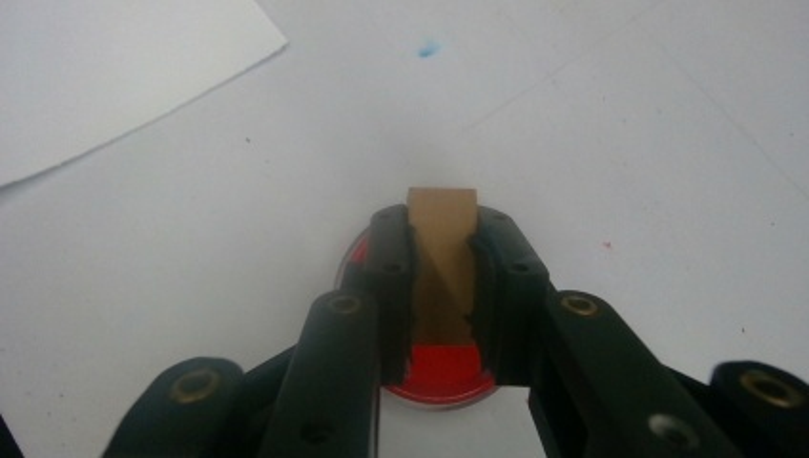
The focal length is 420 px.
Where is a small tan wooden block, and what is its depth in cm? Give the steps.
Position in the image: (441, 208)
Endpoints: (442, 189), (442, 344)
Size in pixels = 344 - 189 = 155 px
Real size ≈ 3.5 cm
Distance from the camera = focal length * real size / size in pixels = 420 * 3.5 / 155 = 9.5 cm
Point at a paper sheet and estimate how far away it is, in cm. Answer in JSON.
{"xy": [107, 62], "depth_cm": 18.6}
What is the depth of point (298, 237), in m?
0.18
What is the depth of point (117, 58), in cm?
18.7
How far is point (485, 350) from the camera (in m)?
0.08
